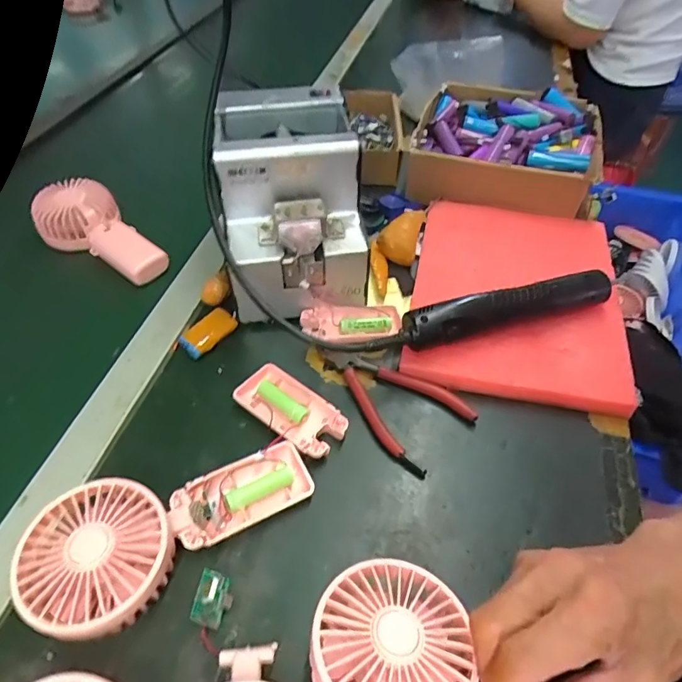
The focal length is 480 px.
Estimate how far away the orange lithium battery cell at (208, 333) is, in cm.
45.6
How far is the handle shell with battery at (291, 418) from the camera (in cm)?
40.2
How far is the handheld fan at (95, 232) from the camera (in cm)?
52.8
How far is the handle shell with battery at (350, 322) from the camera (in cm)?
45.7
